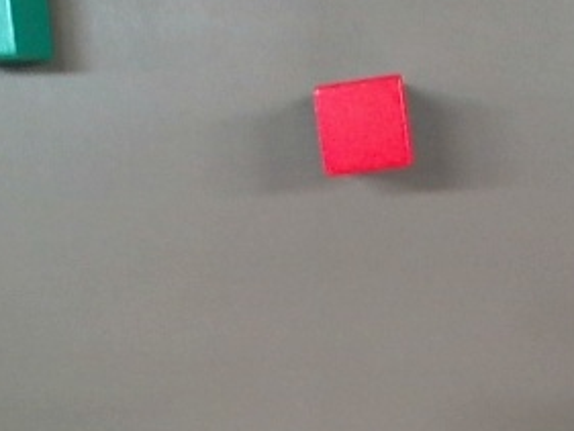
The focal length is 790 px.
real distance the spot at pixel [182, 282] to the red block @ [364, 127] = 6.9 inches
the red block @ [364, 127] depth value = 18.6 inches
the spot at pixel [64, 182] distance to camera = 22.2 inches
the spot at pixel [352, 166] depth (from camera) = 18.8 inches
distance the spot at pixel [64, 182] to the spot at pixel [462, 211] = 10.7 inches
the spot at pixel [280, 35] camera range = 20.9 inches
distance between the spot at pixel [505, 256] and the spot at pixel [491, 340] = 2.3 inches
